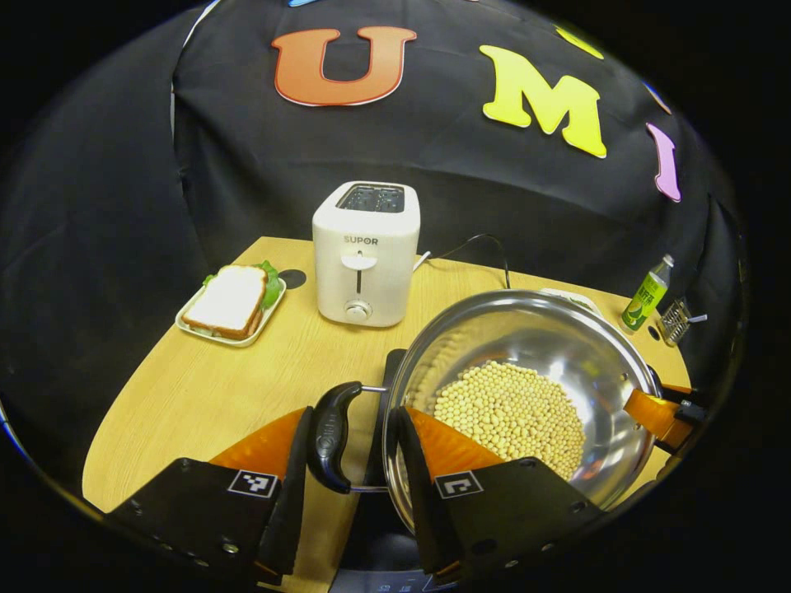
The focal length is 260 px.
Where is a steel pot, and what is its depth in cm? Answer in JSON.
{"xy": [522, 387], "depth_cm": 20.4}
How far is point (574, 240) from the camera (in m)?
0.50
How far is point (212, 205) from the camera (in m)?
0.53
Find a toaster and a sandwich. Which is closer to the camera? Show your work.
Toaster: at (365, 250), depth ≈ 26.3 cm
Sandwich: at (228, 301), depth ≈ 31.2 cm
Depths: 26.3 < 31.2
Answer: toaster
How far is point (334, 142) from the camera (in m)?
0.45
